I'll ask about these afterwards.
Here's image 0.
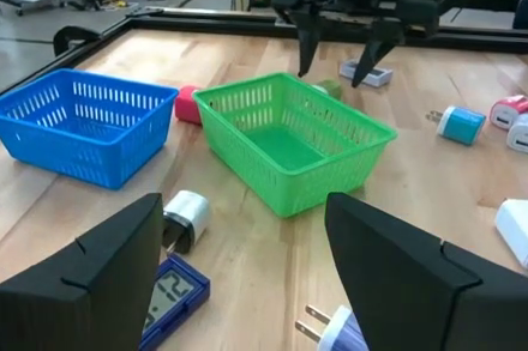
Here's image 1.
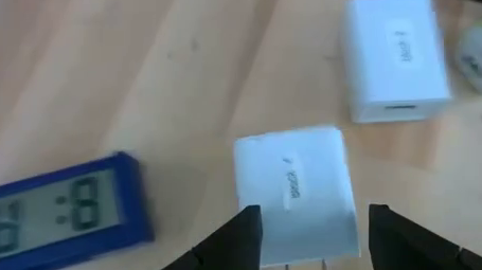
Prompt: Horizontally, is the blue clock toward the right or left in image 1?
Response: Left

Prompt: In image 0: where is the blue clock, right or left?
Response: Left

